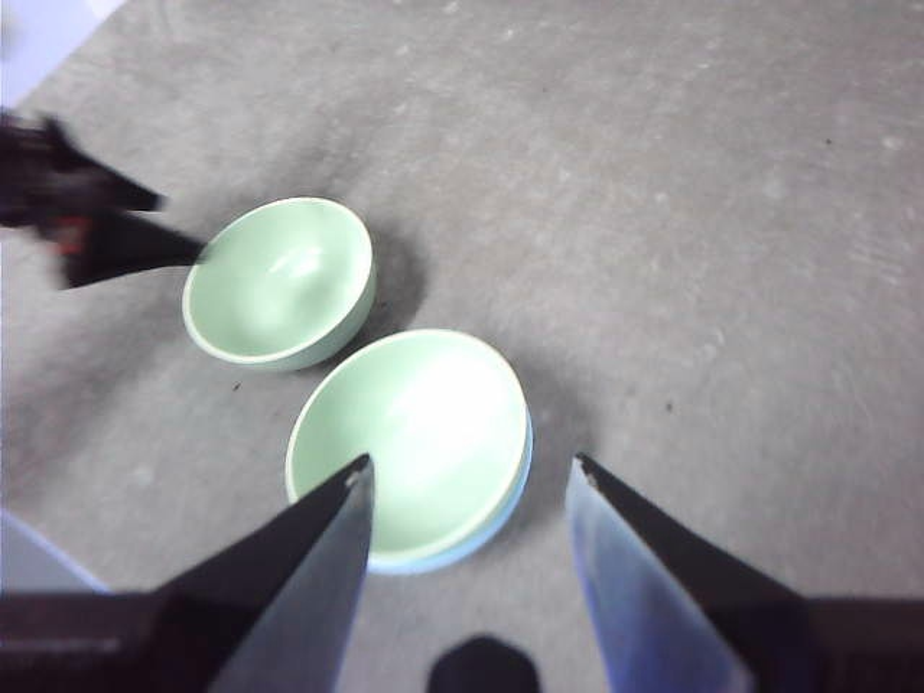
width (the pale green bowl at pixel column 280, row 295):
13.3 centimeters
the pale green bowl at pixel column 280, row 295 z distance from camera:
49.9 centimeters
